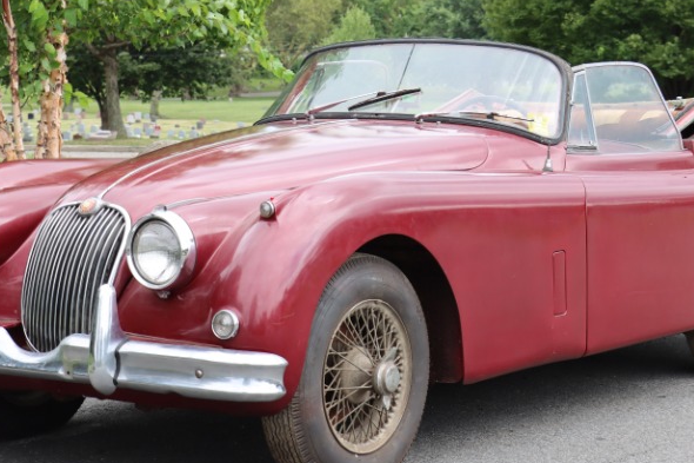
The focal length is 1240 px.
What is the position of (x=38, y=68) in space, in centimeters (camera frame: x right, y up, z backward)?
(-285, 150, -1140)

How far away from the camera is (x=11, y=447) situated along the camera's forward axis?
16.8 feet

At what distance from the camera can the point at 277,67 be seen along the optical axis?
11608 millimetres

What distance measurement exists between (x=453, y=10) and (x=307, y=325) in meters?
53.9

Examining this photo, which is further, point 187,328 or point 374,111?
point 374,111

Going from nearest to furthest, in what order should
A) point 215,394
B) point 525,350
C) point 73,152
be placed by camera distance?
point 215,394
point 525,350
point 73,152

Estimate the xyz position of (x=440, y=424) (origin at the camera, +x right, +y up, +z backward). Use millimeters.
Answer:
(403, -829, -5394)

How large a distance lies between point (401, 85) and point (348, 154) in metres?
0.99

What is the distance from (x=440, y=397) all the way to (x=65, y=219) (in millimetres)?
2174

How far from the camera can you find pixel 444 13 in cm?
5591

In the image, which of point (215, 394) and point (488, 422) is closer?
point (215, 394)

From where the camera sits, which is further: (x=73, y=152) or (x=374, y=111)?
(x=73, y=152)

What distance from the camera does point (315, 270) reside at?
4.08m

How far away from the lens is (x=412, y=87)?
571cm

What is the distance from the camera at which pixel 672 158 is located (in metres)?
6.19

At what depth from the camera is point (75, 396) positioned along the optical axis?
4594 millimetres

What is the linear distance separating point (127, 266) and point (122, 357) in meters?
0.35

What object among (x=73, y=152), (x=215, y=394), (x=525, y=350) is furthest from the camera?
(x=73, y=152)

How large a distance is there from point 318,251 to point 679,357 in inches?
132

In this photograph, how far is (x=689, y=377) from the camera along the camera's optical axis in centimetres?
640

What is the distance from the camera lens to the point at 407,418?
4519 mm

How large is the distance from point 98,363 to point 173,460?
37.4 inches

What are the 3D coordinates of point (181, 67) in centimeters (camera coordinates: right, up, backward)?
(-548, 542, -4106)
